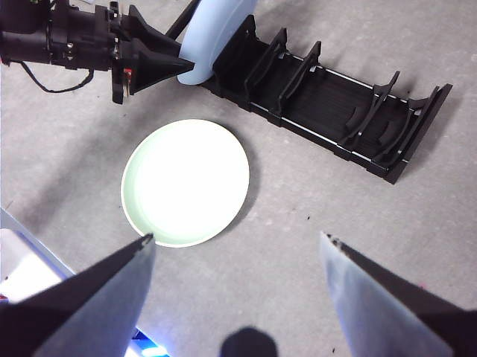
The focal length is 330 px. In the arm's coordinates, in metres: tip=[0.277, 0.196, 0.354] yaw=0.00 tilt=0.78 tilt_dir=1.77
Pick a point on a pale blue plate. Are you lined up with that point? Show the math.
Pale blue plate: at (212, 33)
Going straight down, the gripper lands at: (288, 293)
Error right in the image ≈ -0.078 m
Error up in the image ≈ 0.307 m
Image right, in the arm's axes = (cos(yaw), sin(yaw)) = (cos(0.00), sin(0.00)) = (1.000, 0.000)
Image up, in the arm's axes = (-sin(yaw), cos(yaw)) = (0.000, 1.000)
Move = error right × image right + error up × image up = -0.078 × (1.000, 0.000) + 0.307 × (0.000, 1.000) = (-0.078, 0.307) m
Goal = tip + move = (0.277, 0.196) + (-0.078, 0.307) = (0.199, 0.503) m
Length of the move = √((-0.078)² + 0.307²) = 0.317 m
Lined up (within 0.02 m)? 0.317 ≥ 0.02, so no
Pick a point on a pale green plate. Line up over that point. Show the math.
Pale green plate: at (186, 183)
Going straight down, the gripper lands at: (288, 293)
Error right in the image ≈ -0.151 m
Error up in the image ≈ 0.162 m
Image right, in the arm's axes = (cos(yaw), sin(yaw)) = (cos(0.00), sin(0.00)) = (1.000, 0.000)
Image up, in the arm's axes = (-sin(yaw), cos(yaw)) = (0.000, 1.000)
Move = error right × image right + error up × image up = -0.151 × (1.000, 0.000) + 0.162 × (0.000, 1.000) = (-0.151, 0.162) m
Goal = tip + move = (0.277, 0.196) + (-0.151, 0.162) = (0.126, 0.358) m
Length of the move = √((-0.151)² + 0.162²) = 0.221 m
Lined up to begin with (within 0.02 m)? 0.221 ≥ 0.02, so no
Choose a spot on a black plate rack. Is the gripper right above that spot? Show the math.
Black plate rack: at (336, 92)
Going straight down, the gripper lands at: (288, 293)
Error right in the image ≈ 0.084 m
Error up in the image ≈ 0.289 m
Image right, in the arm's axes = (cos(yaw), sin(yaw)) = (cos(0.00), sin(0.00)) = (1.000, 0.000)
Image up, in the arm's axes = (-sin(yaw), cos(yaw)) = (0.000, 1.000)
Move = error right × image right + error up × image up = 0.084 × (1.000, 0.000) + 0.289 × (0.000, 1.000) = (0.084, 0.289) m
Goal = tip + move = (0.277, 0.196) + (0.084, 0.289) = (0.361, 0.485) m
Length of the move = √(0.084² + 0.289²) = 0.301 m
Lined up (within 0.02 m)? 0.301 ≥ 0.02, so no
